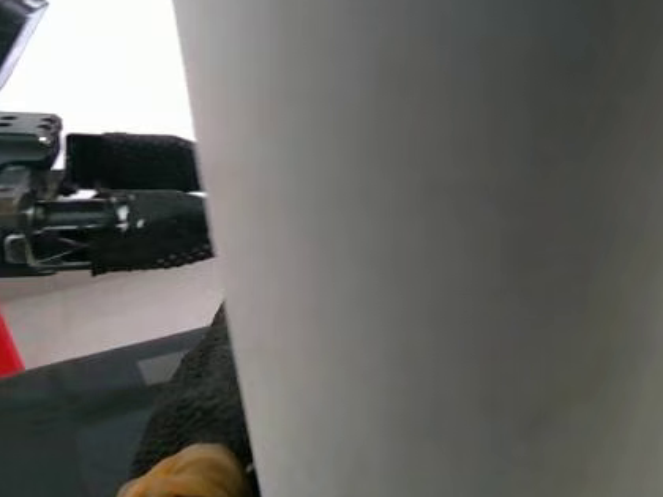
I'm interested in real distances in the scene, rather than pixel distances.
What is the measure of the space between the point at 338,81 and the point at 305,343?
22mm

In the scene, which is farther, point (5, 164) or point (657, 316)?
point (5, 164)

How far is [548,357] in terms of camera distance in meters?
0.05

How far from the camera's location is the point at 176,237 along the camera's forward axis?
0.738 feet

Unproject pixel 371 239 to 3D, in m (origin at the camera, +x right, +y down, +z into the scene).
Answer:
(0.003, -0.001, 0.047)

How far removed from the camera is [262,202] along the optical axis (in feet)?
0.17

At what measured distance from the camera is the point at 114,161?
0.851 ft

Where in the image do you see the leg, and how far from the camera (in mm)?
(505, 198), 42 mm

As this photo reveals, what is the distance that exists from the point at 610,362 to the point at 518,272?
0.035 feet

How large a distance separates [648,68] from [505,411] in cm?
2.8

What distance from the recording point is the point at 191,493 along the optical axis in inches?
2.55

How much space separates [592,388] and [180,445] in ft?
0.14

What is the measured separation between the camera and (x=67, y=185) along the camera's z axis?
24.5 centimetres

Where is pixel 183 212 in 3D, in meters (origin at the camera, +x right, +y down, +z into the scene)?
(-0.050, -0.013, 0.224)

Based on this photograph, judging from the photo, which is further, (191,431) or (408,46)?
(191,431)

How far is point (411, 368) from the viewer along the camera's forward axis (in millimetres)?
51

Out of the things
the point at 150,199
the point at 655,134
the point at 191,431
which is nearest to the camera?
the point at 655,134

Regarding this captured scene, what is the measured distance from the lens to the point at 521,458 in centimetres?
5.3
